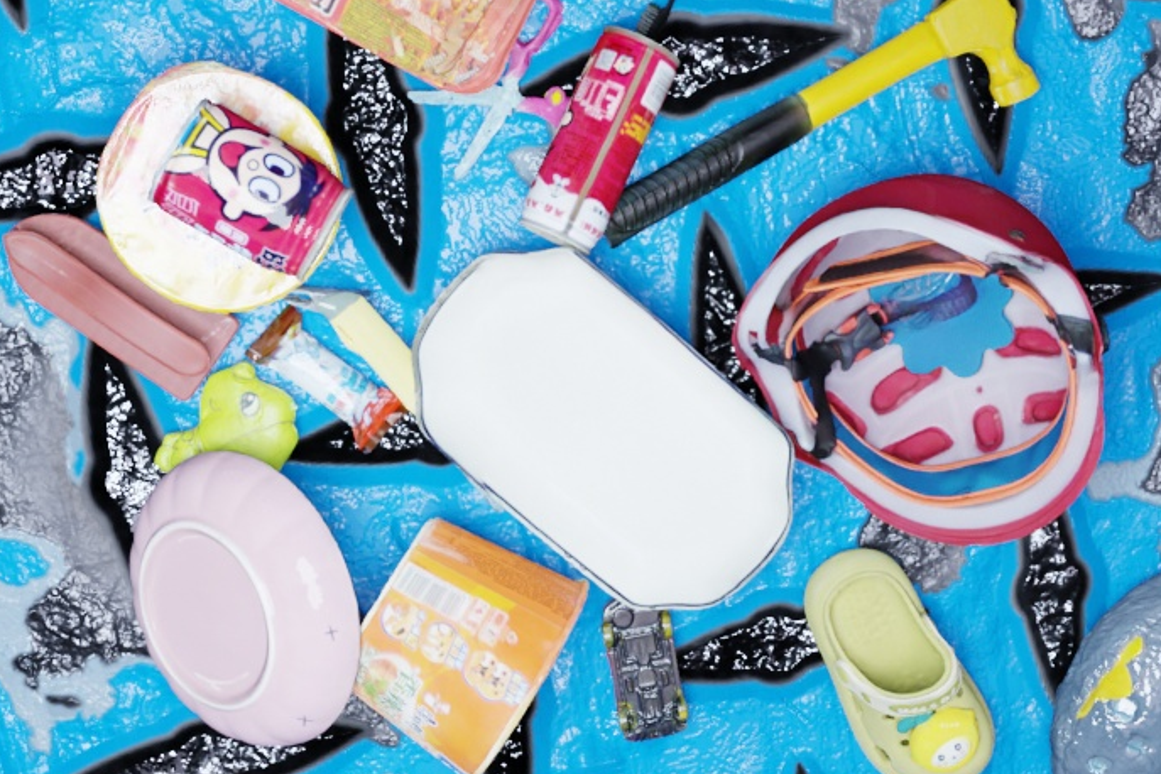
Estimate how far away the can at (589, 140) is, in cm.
96.2
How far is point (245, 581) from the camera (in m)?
0.941
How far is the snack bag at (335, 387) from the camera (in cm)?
100.4
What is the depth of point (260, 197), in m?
0.817
